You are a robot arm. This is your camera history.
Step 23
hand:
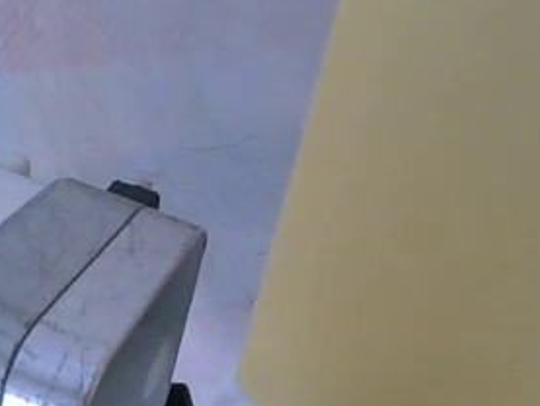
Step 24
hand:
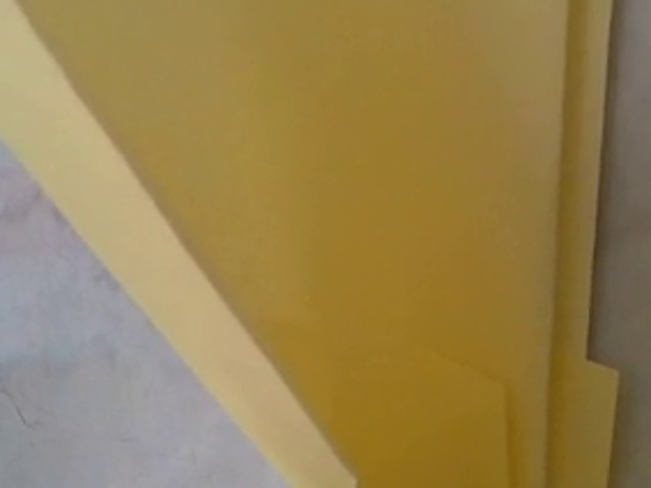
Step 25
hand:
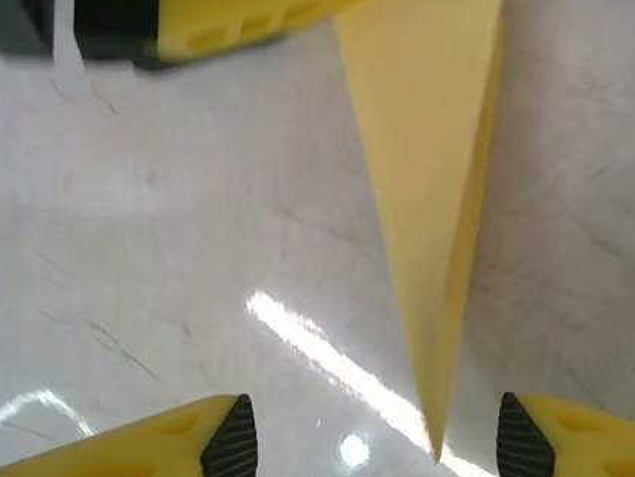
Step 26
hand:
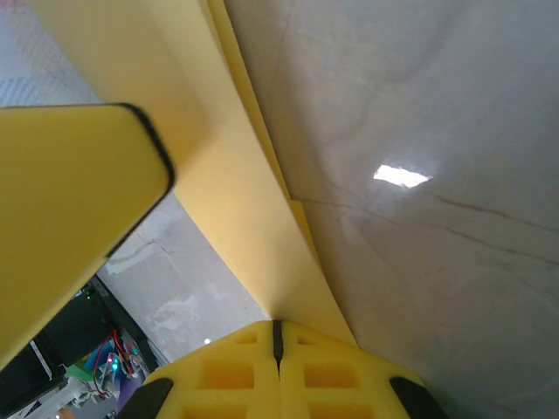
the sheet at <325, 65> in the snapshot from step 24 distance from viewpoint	74 mm
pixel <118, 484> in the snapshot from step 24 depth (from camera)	150 mm
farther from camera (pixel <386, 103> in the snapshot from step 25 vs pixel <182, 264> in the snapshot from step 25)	pixel <182, 264> in the snapshot from step 25
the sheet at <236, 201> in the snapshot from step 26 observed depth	82 mm
